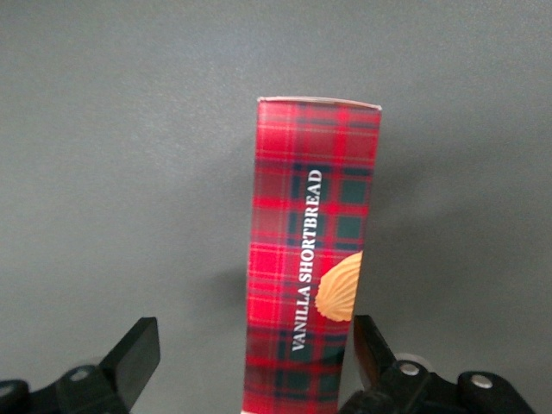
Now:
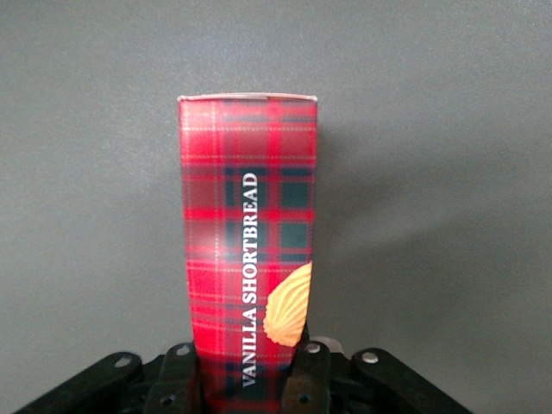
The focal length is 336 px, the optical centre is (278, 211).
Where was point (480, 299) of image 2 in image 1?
[485, 281]
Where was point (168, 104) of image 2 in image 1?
[193, 99]
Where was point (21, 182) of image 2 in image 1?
[55, 173]
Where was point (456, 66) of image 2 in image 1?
[466, 61]
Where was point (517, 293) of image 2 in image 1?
[520, 275]
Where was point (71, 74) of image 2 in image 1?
[101, 71]
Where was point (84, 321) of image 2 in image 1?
[114, 302]
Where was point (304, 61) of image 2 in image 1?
[322, 57]
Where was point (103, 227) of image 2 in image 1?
[131, 214]
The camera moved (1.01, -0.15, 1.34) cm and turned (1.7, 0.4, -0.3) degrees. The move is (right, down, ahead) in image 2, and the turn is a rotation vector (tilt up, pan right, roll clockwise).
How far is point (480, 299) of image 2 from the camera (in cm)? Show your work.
Match in image 1: (485, 281)
Lens distortion: small
With the camera's turn undone = (485, 281) rotated by (-1.7, -0.4, 0.3) degrees = (483, 292)
Disparity in y = 292 - 299 = -7 px, too small to triangulate
Depth by eye ≈ 20.5 cm
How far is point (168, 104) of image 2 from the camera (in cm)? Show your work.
Match in image 1: (193, 99)
Lens distortion: small
With the camera's turn undone = (193, 99) rotated by (-1.7, -0.4, 0.3) degrees = (192, 109)
Disparity in x = 192 - 168 = 24 px
Pixels from centre = 192 - 278 = -86 px
Depth = (focal length · move right - pixels from centre · move ahead) / disparity = (336 · 1.01 - (-86) · 1.34) / 24 = (339.36 - (-115.24)) / 24 = 454.6 / 24 = 18.9 cm
